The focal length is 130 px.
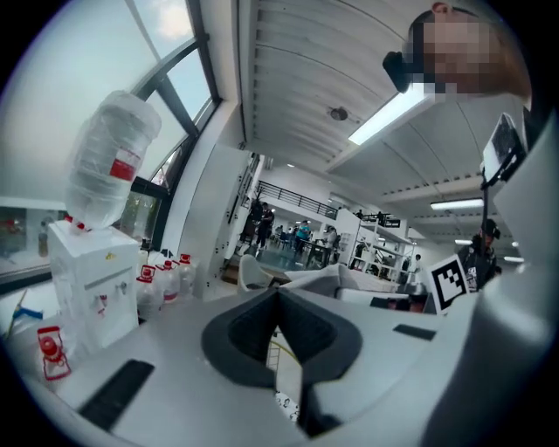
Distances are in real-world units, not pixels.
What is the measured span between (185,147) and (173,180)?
41.7 centimetres

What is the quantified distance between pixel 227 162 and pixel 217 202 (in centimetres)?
47.8

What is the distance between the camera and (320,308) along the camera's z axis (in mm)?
70

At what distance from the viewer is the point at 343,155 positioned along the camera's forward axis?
216.8cm

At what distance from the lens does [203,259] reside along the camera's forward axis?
134.6 cm

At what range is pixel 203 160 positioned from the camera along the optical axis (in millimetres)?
1352

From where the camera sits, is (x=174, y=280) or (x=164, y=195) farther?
(x=164, y=195)

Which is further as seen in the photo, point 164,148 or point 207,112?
point 207,112

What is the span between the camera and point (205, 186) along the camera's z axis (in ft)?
4.47

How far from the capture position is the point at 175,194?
129.6 centimetres

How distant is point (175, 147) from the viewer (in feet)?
3.83

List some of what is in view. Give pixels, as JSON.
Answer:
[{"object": "floral seat", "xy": [287, 404]}]

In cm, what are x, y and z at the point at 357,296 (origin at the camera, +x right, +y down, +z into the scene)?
(11.0, 10.0, 15.3)

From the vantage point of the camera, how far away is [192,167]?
1328mm

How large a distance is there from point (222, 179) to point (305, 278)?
150.2 centimetres

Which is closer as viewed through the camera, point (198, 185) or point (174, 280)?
point (174, 280)

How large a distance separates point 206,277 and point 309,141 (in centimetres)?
284.2

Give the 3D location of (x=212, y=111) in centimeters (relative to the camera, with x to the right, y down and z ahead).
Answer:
(-87.6, -152.6, 134.9)
